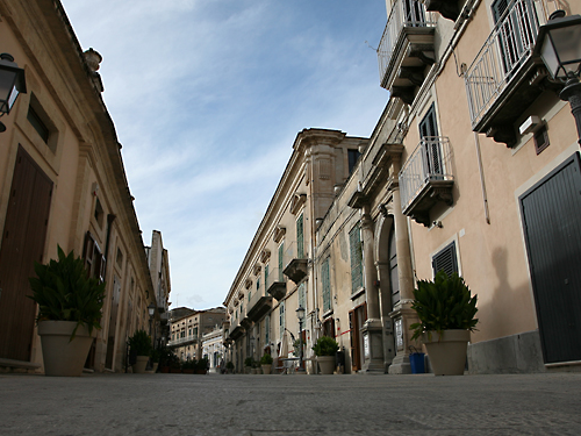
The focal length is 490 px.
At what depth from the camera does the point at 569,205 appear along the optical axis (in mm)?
6212

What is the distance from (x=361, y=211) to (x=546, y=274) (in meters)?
7.77

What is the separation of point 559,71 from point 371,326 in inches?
332

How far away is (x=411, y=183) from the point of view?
35.0 ft

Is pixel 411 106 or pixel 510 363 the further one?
pixel 411 106

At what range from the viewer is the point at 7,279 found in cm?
689

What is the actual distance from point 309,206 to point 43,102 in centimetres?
1297

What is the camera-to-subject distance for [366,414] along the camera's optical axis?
148 centimetres

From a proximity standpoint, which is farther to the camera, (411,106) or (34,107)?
(411,106)

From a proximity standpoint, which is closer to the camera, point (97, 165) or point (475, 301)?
point (475, 301)

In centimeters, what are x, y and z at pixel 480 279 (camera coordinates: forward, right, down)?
(833, 318, 106)

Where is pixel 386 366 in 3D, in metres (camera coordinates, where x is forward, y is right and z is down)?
(11.25, 2.21, 3.48)

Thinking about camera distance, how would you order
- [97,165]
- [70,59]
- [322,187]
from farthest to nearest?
[322,187], [97,165], [70,59]

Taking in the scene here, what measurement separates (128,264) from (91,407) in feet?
60.0

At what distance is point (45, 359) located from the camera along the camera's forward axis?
5475 mm

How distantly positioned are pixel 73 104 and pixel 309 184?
12.1 metres

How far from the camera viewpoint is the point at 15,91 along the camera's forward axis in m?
4.96

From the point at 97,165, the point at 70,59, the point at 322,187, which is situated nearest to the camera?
the point at 70,59

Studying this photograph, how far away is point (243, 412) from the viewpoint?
5.27 feet

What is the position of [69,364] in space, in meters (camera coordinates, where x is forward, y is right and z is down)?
(5.50, -2.59, 1.72)

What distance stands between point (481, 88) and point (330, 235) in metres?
10.2

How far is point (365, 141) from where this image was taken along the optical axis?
21.7 metres

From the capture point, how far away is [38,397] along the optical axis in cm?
210
